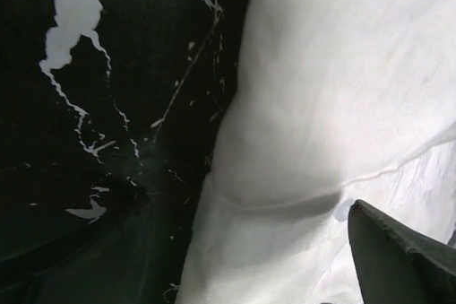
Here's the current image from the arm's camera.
Under 5.2 cm from my fingertips to the white cloth @ 400,24? Answer yes or no.

No.

